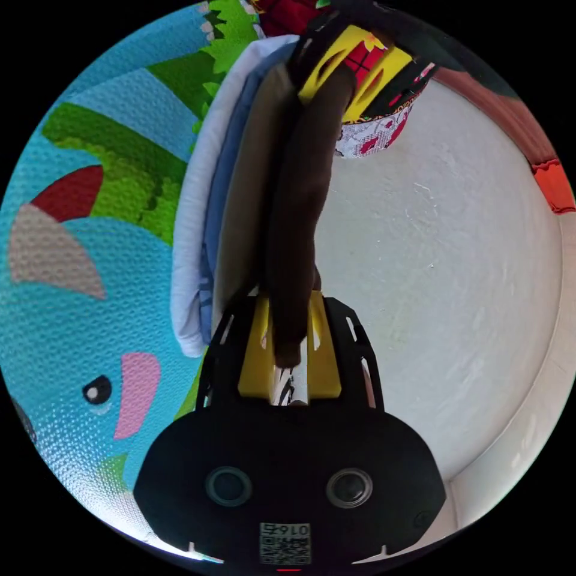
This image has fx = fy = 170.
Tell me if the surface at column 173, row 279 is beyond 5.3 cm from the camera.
yes
